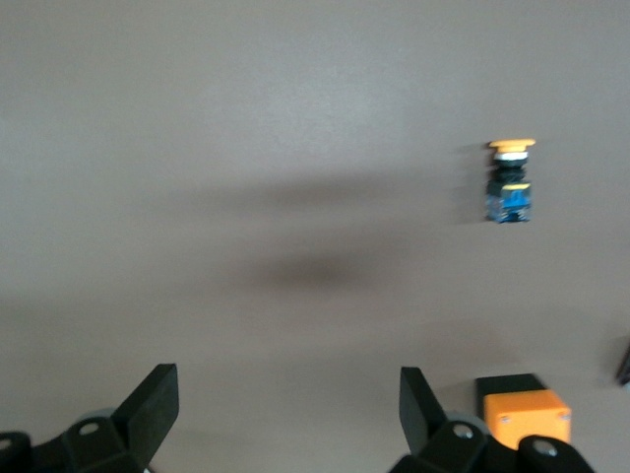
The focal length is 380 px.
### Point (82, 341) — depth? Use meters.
Roughly 0.446m

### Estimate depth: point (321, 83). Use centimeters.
Roughly 37.5cm

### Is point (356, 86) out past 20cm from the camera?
Yep

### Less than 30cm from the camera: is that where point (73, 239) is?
Nope

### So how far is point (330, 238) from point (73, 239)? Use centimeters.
Roughly 28.3cm

